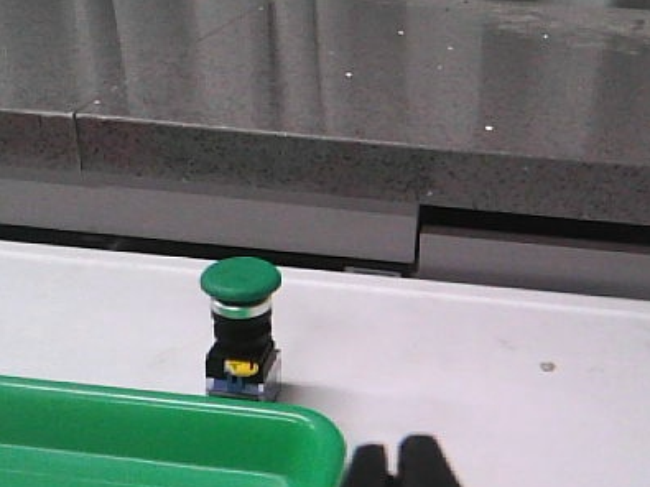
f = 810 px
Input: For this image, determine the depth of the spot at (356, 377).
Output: 44.6 centimeters
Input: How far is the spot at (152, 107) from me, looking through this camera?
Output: 55.6 centimeters
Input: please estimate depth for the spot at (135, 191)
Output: 56.3 centimeters
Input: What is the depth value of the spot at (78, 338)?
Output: 48.1 centimeters
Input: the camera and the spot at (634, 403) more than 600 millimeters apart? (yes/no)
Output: no
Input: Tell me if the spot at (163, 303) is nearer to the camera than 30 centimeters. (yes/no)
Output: no
